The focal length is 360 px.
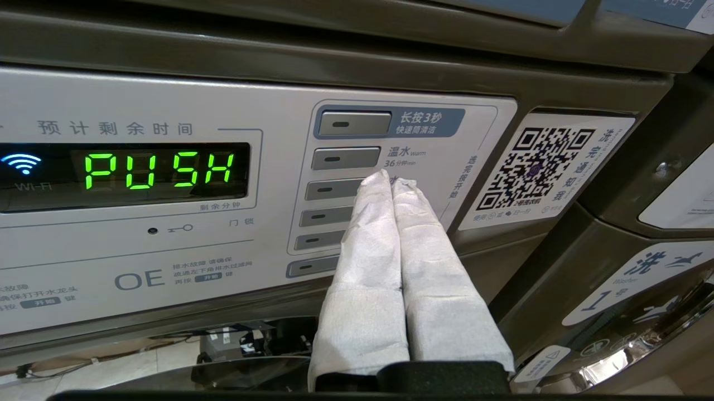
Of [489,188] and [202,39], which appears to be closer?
[202,39]

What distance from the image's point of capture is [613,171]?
31.4cm

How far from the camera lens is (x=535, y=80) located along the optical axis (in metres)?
0.155

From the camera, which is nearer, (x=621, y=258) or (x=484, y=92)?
(x=484, y=92)

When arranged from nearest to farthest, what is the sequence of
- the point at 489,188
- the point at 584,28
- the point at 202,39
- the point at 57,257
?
1. the point at 202,39
2. the point at 57,257
3. the point at 584,28
4. the point at 489,188

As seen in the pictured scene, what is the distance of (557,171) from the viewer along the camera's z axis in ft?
0.757

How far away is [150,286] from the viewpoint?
145mm

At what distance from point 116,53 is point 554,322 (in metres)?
0.484

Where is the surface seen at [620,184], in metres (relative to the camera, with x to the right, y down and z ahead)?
(0.226, -0.019, 0.314)

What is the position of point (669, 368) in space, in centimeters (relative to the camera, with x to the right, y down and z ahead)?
(106.4, 55.4, 124.4)

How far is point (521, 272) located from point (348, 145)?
0.345 metres

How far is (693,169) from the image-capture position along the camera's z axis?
0.286 meters

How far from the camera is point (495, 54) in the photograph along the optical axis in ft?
0.461

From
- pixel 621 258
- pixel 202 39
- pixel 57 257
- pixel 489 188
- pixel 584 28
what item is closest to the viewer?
pixel 202 39

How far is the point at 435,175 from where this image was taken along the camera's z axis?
0.553ft

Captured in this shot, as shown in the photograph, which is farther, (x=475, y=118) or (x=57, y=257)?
(x=475, y=118)

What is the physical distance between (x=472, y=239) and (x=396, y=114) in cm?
14.1

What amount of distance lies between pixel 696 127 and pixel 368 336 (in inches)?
12.73

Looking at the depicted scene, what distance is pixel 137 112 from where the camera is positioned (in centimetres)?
9.7

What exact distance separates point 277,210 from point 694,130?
12.35 inches

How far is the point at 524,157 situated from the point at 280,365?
24.3 centimetres

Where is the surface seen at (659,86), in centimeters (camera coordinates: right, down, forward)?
(17.3, -6.9, 20.8)

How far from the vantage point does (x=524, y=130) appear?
187 mm
